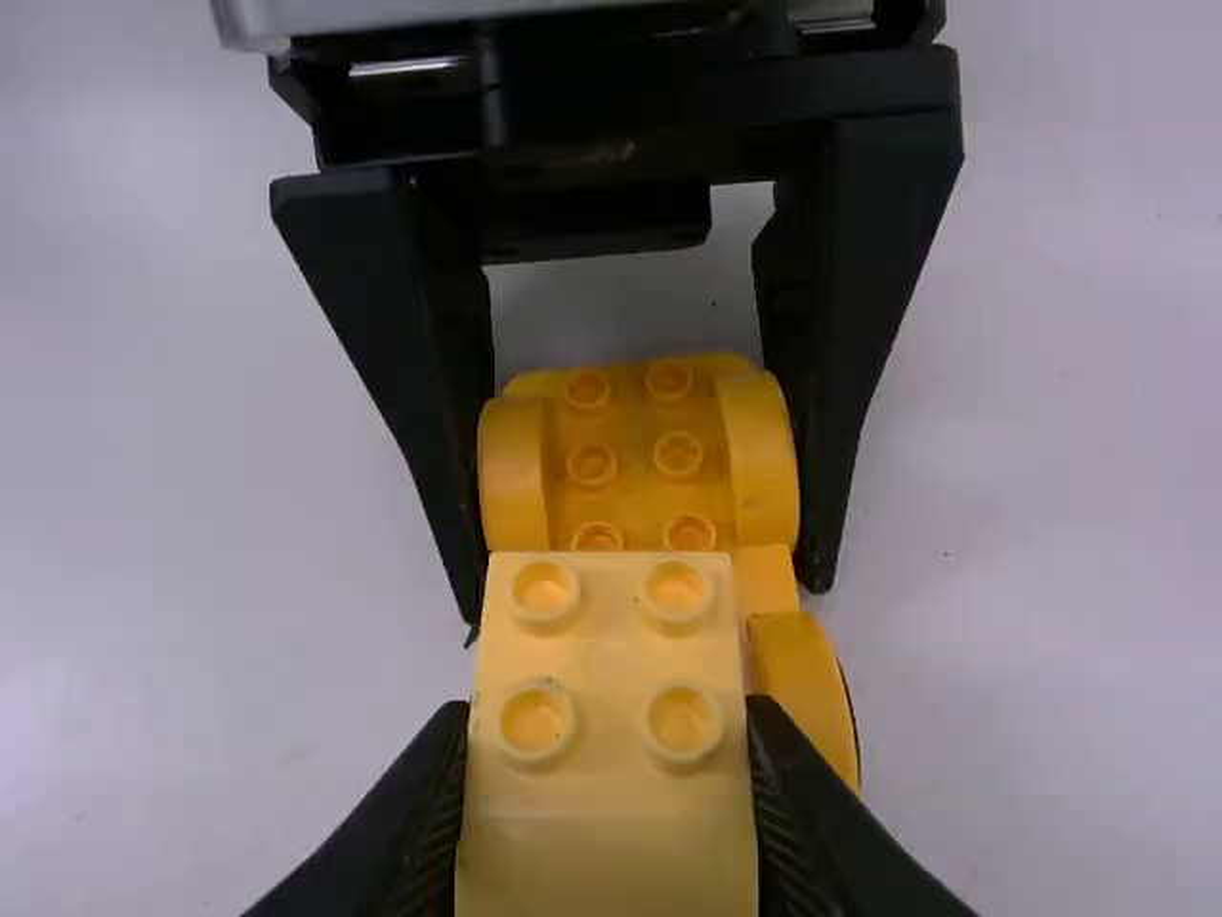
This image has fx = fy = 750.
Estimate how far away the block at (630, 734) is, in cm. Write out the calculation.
Physical size ~ 3.0 cm
Opposite edges: (470, 734), (745, 734)
Size in the image = 745 - 470 = 275 px
Depth = focal length * physical size / size in the image = 750 * 3.0 / 275 = 8.2 cm
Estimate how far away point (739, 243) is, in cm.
19.3
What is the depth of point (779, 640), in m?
0.114
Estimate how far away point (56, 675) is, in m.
0.153
